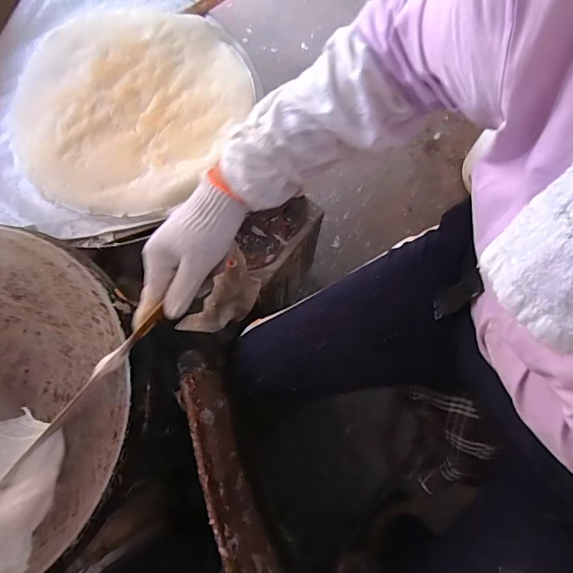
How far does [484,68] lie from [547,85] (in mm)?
40

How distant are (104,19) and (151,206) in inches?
14.13

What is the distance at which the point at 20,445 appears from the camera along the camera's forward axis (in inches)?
16.96

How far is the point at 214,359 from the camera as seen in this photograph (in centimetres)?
100.3

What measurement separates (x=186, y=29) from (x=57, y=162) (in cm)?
30.8

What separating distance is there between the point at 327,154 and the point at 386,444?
872mm

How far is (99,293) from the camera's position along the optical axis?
0.479 m

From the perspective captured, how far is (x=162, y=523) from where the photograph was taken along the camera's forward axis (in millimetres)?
918

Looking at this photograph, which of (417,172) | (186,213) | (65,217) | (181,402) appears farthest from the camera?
(417,172)

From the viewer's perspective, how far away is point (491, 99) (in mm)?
250

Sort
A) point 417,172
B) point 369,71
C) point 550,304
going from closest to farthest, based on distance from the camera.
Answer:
1. point 550,304
2. point 369,71
3. point 417,172

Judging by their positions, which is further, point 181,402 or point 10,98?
point 10,98

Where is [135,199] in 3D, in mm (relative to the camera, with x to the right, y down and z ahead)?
(-228, -133, 664)

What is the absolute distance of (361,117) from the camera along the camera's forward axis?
0.372m

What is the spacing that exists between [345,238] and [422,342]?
716mm

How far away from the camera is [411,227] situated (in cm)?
121.0

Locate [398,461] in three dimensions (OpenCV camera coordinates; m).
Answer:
(0.274, 0.424, 1.063)

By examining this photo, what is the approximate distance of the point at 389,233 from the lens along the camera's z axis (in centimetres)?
120.5

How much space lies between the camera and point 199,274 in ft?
1.383

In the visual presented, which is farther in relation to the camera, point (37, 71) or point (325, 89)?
point (37, 71)

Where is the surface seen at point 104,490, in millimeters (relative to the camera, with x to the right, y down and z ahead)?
(-173, 194, 428)

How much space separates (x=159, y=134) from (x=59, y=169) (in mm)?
162

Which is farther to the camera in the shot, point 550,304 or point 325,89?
point 325,89
